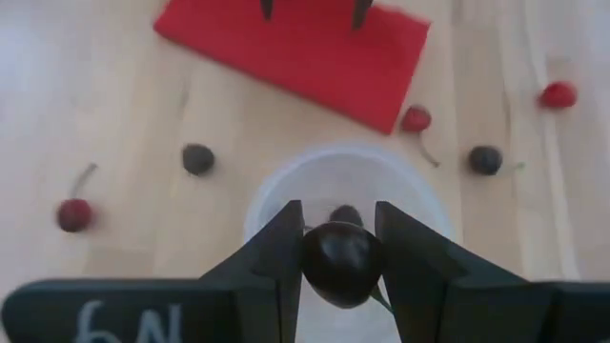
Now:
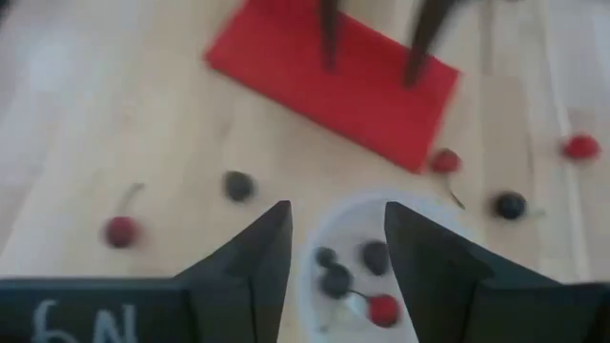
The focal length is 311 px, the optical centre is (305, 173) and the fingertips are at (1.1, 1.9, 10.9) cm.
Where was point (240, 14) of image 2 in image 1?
out of view
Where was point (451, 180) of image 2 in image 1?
[424, 138]
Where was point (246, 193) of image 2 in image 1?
[207, 166]
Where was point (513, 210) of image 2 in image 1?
[489, 165]
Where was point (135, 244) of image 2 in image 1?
[91, 226]
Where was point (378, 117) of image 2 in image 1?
[344, 78]
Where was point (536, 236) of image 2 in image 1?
[514, 191]
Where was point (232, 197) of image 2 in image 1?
[192, 172]
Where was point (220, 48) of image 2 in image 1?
[170, 14]
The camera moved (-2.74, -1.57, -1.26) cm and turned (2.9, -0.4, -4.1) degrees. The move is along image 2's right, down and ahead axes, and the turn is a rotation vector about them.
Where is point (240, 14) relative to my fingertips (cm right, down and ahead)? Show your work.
In image 1: out of view, so can't triangulate
Depth: about 29.9 cm
Right of the camera = (x - centre x) * depth / focal length = (240 - 305) * 29.9 / 311 = -6.2 cm
Down from the camera = (y - centre y) * depth / focal length = (14 - 173) * 29.9 / 311 = -15.3 cm
From the fingertips = (right, down, depth) - fingertips = (-6.2, -15.3, 29.9) - (1.1, 1.9, 10.9) = (-7.3, -17.2, 19.0) cm
Would the fingertips close on that exact spot? no
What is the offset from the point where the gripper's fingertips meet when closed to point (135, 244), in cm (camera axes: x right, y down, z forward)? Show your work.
In image 1: (91, 226)
Lens distortion: small
Without the rotation = (91, 226) rotated by (-2.9, 0.4, 4.1) degrees = (89, 227)
Parallax in x = 89 - 135 = -46 px
Pixels from centre = 89 - 305 = -216 px
Depth = (focal length * move right - pixels from centre * move ahead) / parallax = (311 * (-2.74) - (-216) * (-1.26)) / (-46) = (-852.14 - 272.16) / (-46) = -1124.3 / (-46) = 24.4 cm
Right of the camera: about -13.5 cm
Down from the camera: about 5.7 cm
From the fingertips = (right, down, depth) - fingertips = (-13.5, 5.7, 24.4) - (1.1, 1.9, 10.9) = (-14.6, 3.8, 13.5) cm
Would the fingertips close on that exact spot? no
